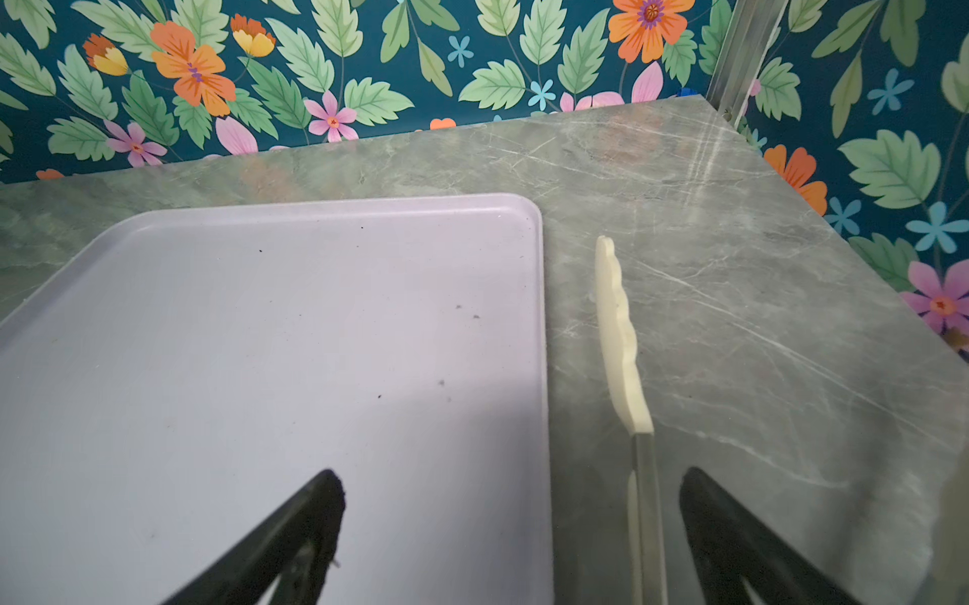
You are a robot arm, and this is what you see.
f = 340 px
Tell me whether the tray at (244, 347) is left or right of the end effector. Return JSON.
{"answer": "left"}
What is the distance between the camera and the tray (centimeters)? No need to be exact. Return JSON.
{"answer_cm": 22}
